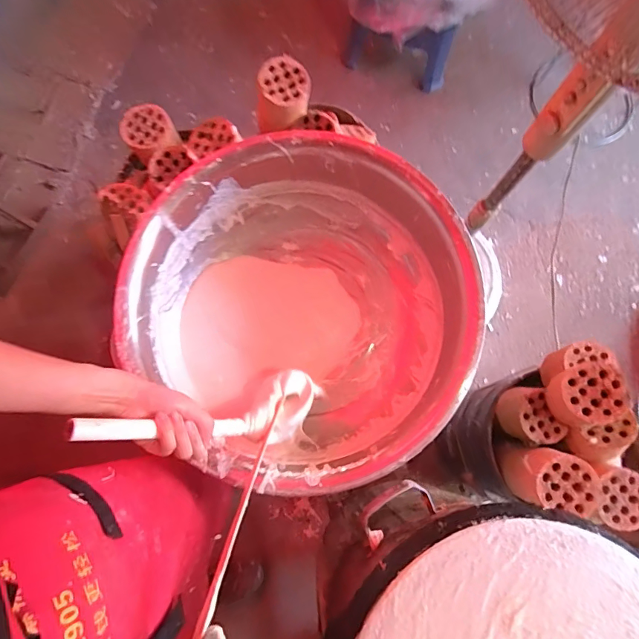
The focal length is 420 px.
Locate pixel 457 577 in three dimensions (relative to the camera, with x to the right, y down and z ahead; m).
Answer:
(0.135, 0.254, 0.414)

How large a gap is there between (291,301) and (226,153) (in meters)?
0.269

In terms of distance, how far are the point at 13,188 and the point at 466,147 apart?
1.520 metres

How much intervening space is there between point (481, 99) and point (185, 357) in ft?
4.847

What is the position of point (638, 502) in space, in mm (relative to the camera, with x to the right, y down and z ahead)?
(533, 306, 707)

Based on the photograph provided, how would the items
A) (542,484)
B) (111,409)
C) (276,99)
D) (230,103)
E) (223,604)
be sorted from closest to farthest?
(111,409) → (542,484) → (276,99) → (223,604) → (230,103)

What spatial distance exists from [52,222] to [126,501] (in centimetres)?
120.7

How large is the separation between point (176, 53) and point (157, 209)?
1.169 metres

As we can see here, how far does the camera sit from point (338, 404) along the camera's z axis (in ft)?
2.388

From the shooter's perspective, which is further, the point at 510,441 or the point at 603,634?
the point at 510,441

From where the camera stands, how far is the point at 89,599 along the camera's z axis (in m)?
0.336

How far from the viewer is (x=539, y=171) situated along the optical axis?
1.342 meters

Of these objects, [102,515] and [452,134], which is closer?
[102,515]

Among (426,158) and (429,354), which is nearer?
(429,354)

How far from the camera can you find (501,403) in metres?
0.831

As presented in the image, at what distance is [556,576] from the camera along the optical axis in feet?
1.368

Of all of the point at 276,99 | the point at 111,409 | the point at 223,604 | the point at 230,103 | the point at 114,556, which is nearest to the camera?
the point at 114,556

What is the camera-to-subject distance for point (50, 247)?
1331 millimetres

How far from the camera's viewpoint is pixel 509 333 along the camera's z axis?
1.333 metres

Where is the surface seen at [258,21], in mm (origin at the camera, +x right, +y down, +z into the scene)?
(-220, -1078, 1537)

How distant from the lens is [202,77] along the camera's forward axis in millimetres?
1472

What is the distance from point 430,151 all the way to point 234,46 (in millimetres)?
794

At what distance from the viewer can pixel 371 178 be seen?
0.672 m
